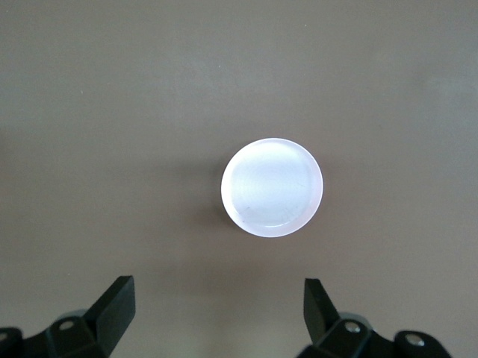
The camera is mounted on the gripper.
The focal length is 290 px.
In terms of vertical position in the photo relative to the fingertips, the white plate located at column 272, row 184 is further up.
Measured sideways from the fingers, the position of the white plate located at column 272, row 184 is 7.4 cm to the right.
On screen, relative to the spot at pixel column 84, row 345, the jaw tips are higher.
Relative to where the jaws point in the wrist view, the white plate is 0.8 cm up.
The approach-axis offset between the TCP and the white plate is 37.8 cm.
